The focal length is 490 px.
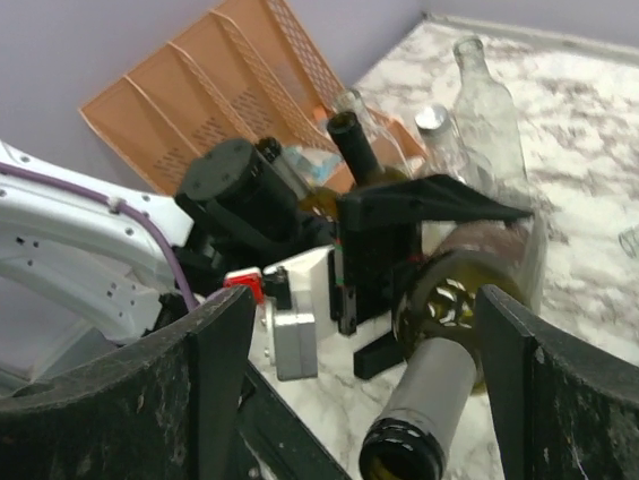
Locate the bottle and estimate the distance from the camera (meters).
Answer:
(434, 383), 0.194 meters

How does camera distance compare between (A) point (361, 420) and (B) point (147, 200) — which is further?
(A) point (361, 420)

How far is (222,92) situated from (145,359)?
0.79 meters

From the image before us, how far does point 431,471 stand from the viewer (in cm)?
15.6

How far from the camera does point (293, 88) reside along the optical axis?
35.01 inches

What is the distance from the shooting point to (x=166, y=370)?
9.2 cm

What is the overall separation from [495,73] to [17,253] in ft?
2.40

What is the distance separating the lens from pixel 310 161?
83.0cm

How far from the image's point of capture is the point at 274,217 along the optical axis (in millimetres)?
351

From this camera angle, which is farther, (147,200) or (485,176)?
(485,176)

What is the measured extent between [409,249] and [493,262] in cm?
9.0

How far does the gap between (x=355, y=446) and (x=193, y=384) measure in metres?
0.50

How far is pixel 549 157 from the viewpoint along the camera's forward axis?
662 mm

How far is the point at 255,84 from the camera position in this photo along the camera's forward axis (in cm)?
84.7

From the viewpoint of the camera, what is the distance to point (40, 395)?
74 millimetres

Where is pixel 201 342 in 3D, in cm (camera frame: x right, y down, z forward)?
(-2.5, 2.2, 10.9)

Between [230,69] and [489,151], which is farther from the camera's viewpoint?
[230,69]

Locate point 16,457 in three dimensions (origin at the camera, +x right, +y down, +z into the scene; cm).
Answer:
(-3.3, 2.4, 5.8)
